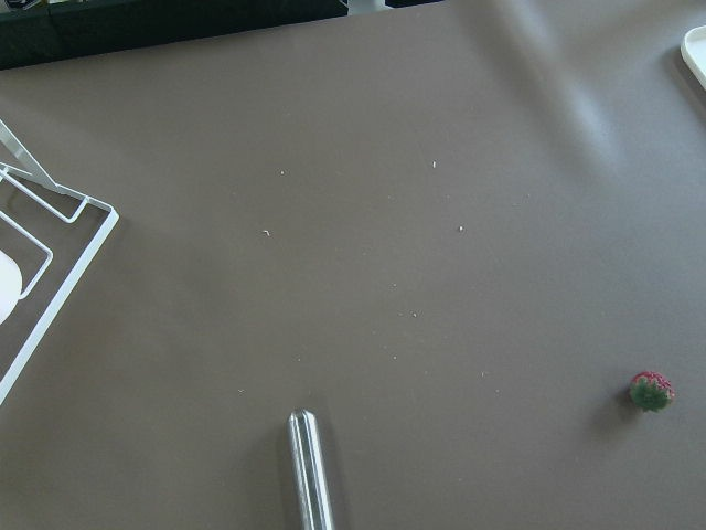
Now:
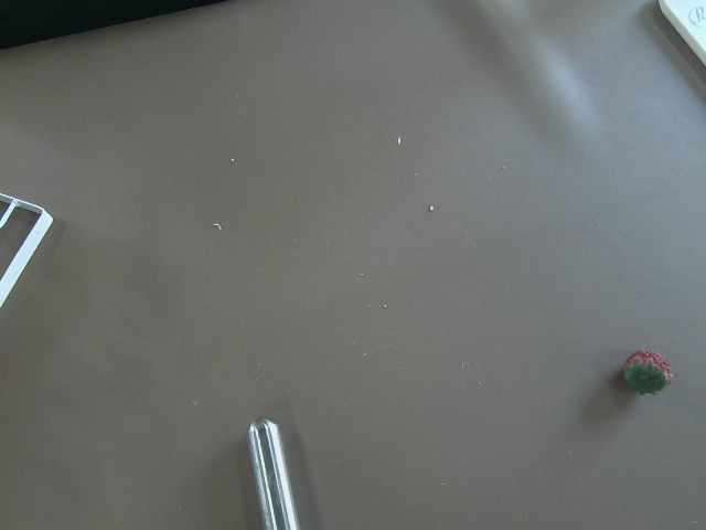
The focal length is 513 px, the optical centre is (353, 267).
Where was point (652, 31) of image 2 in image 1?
[673, 76]
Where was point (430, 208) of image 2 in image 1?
[460, 228]
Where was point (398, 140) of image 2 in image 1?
[433, 164]
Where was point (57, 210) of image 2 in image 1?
[124, 209]
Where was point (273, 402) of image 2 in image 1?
[310, 395]
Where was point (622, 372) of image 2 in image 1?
[628, 390]
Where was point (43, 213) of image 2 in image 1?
[112, 211]
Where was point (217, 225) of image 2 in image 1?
[266, 232]
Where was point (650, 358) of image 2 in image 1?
[654, 378]
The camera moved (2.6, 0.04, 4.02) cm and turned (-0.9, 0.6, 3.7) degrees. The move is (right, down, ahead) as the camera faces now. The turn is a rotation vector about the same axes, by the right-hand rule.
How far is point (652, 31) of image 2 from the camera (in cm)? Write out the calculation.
Match in image 1: (673, 76)
Lens distortion: small
With the camera's turn undone = (673, 76) rotated by (0.9, -0.6, -3.7) degrees = (654, 48)
Shift in y = 48 − 31 = 17 px
Pixels from centre = 48 − 267 = -219 px
Depth = (focal length × move down − pixels from centre × move ahead) ÷ shift = (513 × 0.04 − (-219) × 4.02) ÷ 17 = (20.52 − (-880.38)) ÷ 17 = 900.9 ÷ 17 = 53.0 cm
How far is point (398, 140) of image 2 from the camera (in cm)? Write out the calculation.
Match in image 1: (433, 164)
Lens distortion: small
With the camera's turn undone = (433, 164) rotated by (0.9, -0.6, -3.7) degrees = (421, 151)
Shift in x = 421 − 398 = 23 px
Pixels from centre = 421 − 353 = 68 px
Depth = (focal length × move right − pixels from centre × move ahead) ÷ shift = (513 × 2.6 − 68 × 4.02) ÷ 23 = (1333.8 − 273.36) ÷ 23 = 1060.44 ÷ 23 = 46.1 cm
